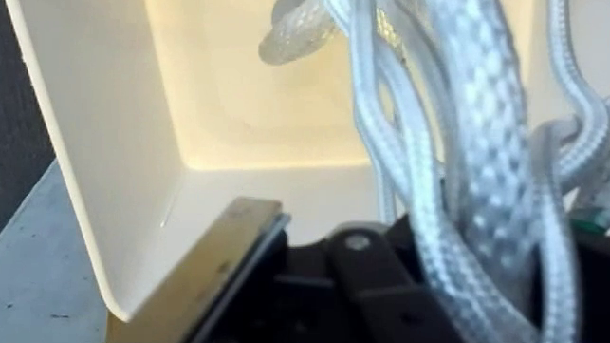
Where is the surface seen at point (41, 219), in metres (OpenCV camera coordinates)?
(-0.342, 0.061, 0.924)

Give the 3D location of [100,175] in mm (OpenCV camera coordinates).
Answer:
(-121, 2, 419)

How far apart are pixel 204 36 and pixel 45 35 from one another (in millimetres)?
155

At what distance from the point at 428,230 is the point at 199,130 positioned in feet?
1.367

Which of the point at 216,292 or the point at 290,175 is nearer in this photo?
the point at 216,292

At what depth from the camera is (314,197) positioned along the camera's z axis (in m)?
0.523

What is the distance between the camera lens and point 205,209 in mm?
525

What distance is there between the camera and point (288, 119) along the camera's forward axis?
1.714 ft

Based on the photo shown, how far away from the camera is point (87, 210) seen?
40.1 cm

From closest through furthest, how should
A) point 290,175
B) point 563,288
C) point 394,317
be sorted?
point 394,317 → point 563,288 → point 290,175

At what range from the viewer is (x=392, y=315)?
10.2cm

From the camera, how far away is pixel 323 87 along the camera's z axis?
505mm

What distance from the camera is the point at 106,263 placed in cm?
42.4

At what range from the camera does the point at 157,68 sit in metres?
0.509

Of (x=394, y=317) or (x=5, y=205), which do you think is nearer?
(x=394, y=317)

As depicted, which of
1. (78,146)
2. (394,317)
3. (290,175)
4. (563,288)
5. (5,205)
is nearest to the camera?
(394,317)

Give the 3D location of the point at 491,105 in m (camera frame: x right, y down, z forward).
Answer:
(0.036, -0.013, 0.133)

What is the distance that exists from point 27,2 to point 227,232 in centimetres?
25.8

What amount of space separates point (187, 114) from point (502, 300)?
1.396 feet

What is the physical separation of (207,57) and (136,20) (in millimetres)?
58

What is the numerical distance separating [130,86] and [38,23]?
114 mm

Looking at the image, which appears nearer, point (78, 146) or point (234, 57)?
point (78, 146)

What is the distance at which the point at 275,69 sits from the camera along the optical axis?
0.503m
